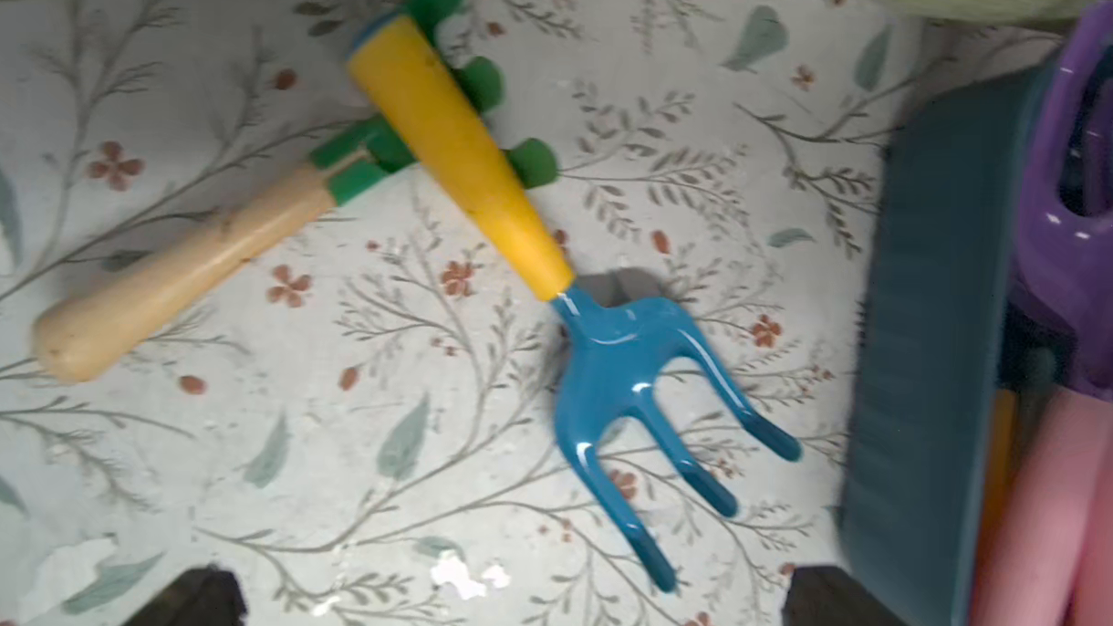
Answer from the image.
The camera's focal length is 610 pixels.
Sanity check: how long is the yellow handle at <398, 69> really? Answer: It's 4.0 inches long.
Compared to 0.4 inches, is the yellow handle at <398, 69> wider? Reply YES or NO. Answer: YES
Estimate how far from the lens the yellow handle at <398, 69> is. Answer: Somewhere near 7.6 inches.
